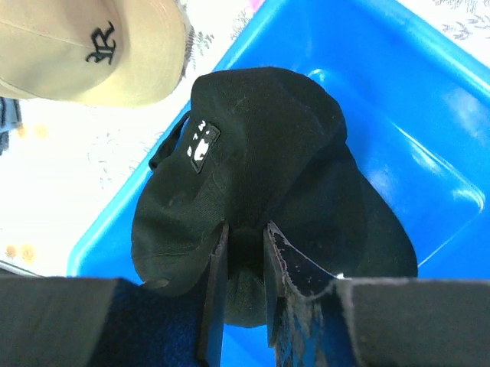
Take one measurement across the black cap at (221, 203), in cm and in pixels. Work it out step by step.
Physical span ≈ 15.6 cm
Edges: (133, 231), (355, 161)
Span in pixels = √((355 − 133)² + (231 − 161)²) = 233 px
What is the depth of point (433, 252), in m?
0.32
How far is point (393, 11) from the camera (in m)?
0.21
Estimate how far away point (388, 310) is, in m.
0.03
